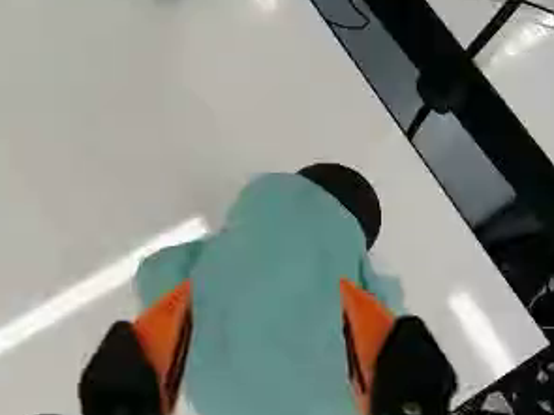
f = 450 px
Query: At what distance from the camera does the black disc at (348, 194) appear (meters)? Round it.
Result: 0.39 meters
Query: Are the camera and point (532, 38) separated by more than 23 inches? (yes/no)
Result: No
